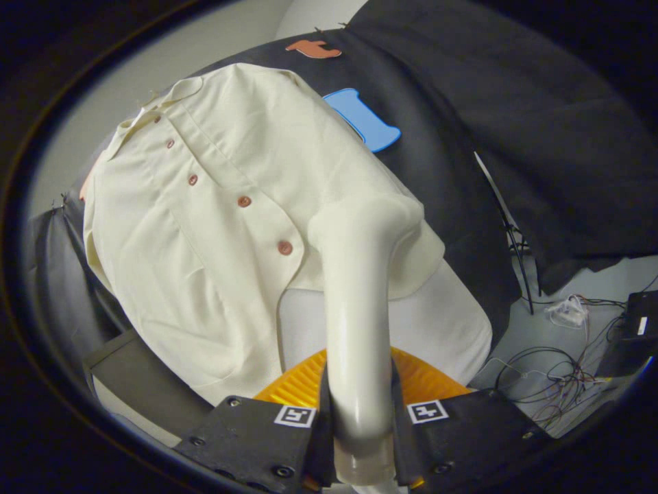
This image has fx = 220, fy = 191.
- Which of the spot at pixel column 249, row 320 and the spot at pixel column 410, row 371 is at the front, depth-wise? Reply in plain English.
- That's the spot at pixel column 410, row 371.
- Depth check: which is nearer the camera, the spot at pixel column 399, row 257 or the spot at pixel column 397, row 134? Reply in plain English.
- The spot at pixel column 399, row 257 is the nearer one.
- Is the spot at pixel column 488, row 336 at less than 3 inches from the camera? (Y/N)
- N
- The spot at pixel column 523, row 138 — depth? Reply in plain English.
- Its depth is about 16.8 inches.
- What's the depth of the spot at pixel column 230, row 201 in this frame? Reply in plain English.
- Close to 8.8 inches.
